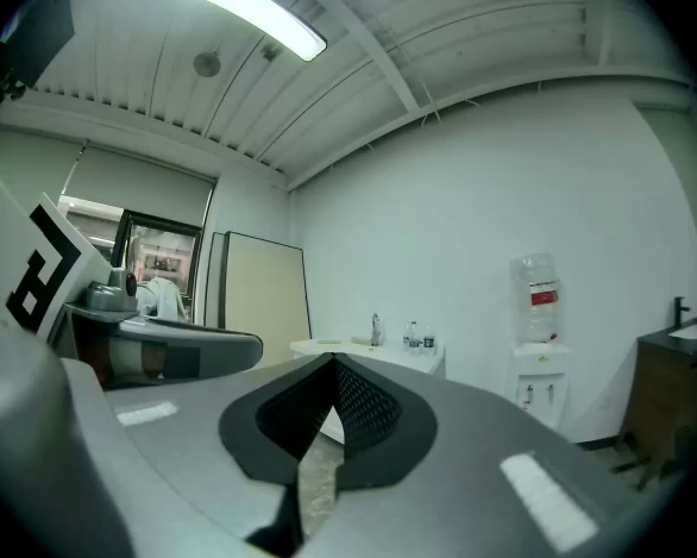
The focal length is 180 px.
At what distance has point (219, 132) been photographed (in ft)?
4.69

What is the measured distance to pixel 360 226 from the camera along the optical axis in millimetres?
1703

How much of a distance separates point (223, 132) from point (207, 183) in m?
0.68

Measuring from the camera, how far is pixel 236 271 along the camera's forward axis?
1521 millimetres

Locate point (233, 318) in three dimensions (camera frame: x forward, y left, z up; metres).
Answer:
(1.401, 1.004, -0.356)

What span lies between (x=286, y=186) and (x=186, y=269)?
1766mm

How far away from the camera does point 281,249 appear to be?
6.536ft

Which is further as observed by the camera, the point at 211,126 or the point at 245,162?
the point at 245,162

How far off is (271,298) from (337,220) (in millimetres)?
1079

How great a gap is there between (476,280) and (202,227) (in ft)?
8.96

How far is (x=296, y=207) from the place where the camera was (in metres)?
2.42

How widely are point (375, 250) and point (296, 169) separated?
5.830 ft

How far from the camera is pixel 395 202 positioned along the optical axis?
58.67 inches

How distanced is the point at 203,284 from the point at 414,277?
1976 millimetres

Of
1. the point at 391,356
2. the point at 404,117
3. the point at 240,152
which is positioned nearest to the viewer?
the point at 391,356

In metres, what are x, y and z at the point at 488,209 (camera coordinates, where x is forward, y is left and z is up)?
(1.030, -0.980, 0.467)

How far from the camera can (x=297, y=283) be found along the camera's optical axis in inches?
80.38

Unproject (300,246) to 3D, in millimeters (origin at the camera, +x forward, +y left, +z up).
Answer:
(2259, 626, 416)

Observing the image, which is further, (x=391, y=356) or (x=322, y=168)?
(x=322, y=168)

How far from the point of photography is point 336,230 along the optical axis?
6.248 ft

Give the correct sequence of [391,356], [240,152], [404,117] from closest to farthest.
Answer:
[391,356], [404,117], [240,152]

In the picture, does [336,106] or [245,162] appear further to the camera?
[245,162]

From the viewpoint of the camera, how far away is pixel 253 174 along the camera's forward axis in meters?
2.05
